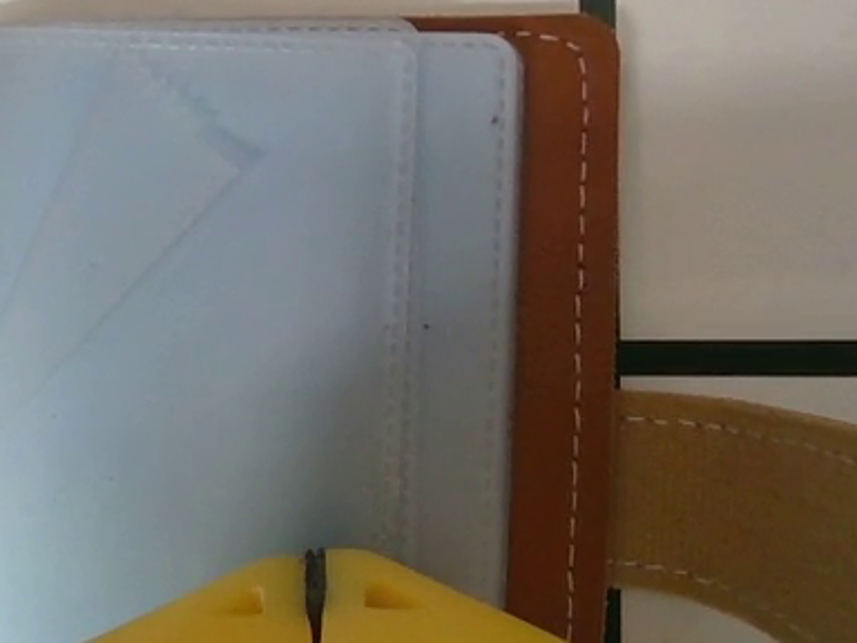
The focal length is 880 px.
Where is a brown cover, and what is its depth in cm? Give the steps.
Location: (563, 373)
Endpoints: (513, 16), (604, 596)
Size in pixels = sqrt((604 - 513)^2 + (596 - 16)^2) = 587 px
Physical size: about 6.3 cm
Depth = focal length * physical size / size in pixels = 880 * 6.3 / 587 = 9.4 cm
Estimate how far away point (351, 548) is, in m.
0.093
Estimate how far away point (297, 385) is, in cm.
9.3
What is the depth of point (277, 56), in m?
0.093
